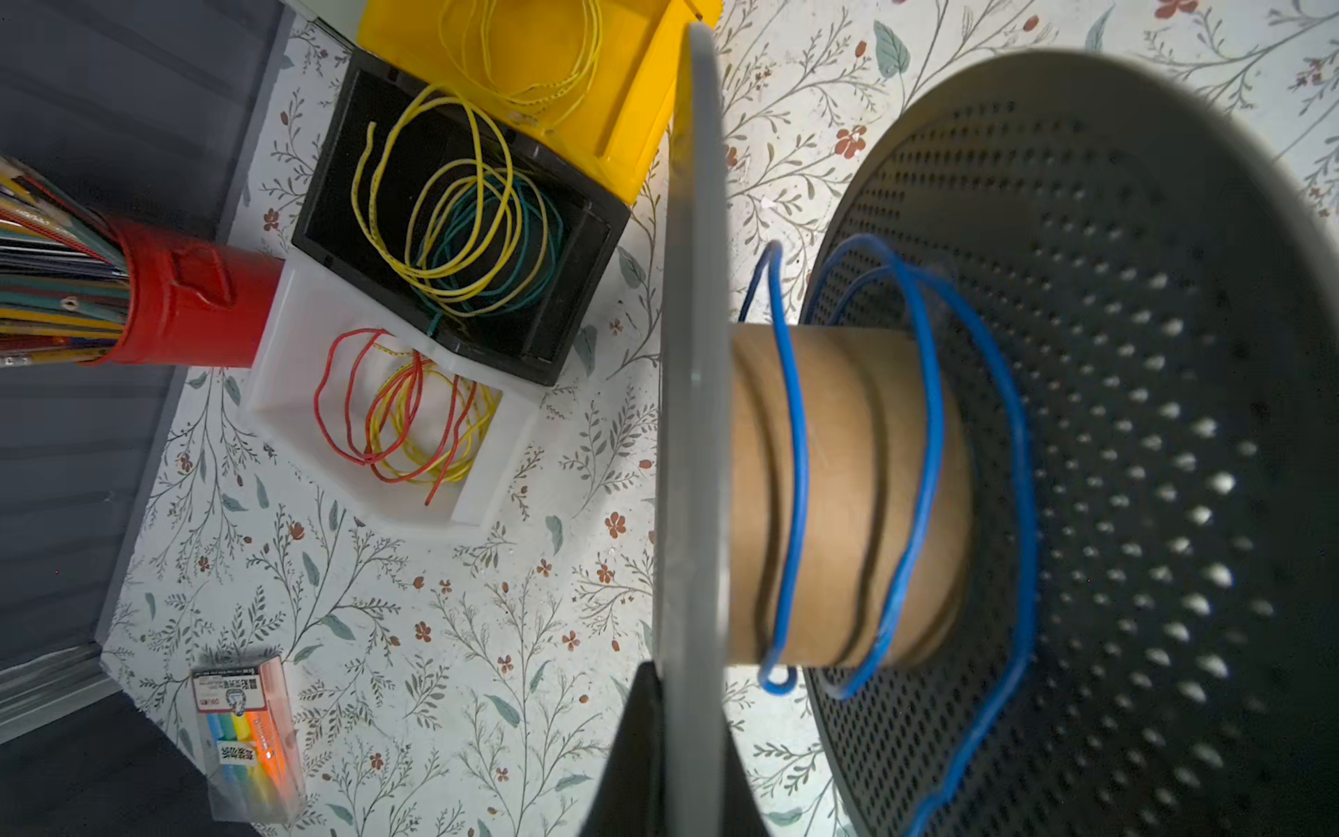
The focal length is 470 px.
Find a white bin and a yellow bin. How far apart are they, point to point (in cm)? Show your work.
White bin: at (318, 309), depth ≈ 32.4 cm
Yellow bin: at (532, 54), depth ≈ 33.1 cm
Gap across the image ≈ 22.4 cm
Depth gap = 33.1 - 32.4 = 0.7 cm
Total distance = √(gap across the image² + depth gap²) = √(22.4² + 0.7²) = 22.4 cm
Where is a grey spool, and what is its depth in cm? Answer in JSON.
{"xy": [1141, 257], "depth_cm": 6.5}
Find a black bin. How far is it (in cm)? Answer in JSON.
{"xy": [518, 341], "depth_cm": 31.1}
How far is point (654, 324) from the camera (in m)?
0.32
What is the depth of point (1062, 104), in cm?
7.7
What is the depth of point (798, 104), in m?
0.29
